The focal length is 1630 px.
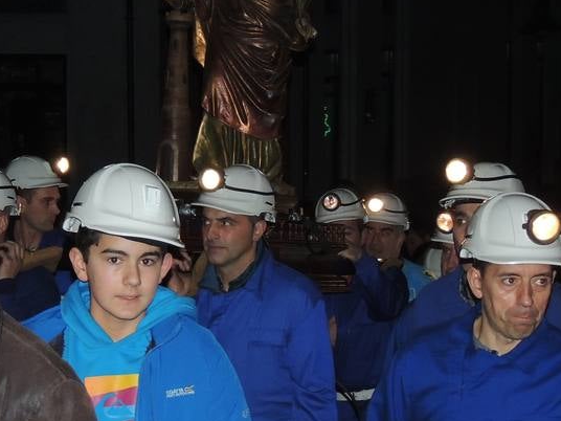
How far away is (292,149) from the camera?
23818 mm

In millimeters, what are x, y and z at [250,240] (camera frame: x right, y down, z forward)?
(-123, 123, 6726)

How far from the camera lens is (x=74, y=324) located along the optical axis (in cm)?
468

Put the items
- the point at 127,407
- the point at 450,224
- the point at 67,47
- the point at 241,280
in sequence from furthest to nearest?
the point at 67,47
the point at 450,224
the point at 241,280
the point at 127,407

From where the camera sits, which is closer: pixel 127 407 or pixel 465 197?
pixel 127 407

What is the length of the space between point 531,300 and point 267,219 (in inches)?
80.4

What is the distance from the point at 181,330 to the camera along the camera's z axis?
4.61 m

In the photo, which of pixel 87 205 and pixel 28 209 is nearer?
pixel 87 205

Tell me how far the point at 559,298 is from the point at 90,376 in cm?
250

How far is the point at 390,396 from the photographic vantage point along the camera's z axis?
5.32 m

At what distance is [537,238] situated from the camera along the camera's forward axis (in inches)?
202

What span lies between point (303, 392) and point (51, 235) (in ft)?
8.36

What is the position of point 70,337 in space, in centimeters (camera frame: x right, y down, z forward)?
(-60, 37, 467)

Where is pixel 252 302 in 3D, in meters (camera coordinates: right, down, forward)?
(-0.11, 0.36, 6.46)

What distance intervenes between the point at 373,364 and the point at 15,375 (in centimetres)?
497

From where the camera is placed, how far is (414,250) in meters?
13.2

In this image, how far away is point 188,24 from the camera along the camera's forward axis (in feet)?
41.4

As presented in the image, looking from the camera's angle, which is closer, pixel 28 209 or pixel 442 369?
pixel 442 369

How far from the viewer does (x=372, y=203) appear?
9.04 metres

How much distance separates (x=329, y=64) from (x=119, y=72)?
4649 mm

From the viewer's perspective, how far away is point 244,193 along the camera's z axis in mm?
6783

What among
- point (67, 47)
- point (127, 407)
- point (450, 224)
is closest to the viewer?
point (127, 407)

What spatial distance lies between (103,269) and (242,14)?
790 cm
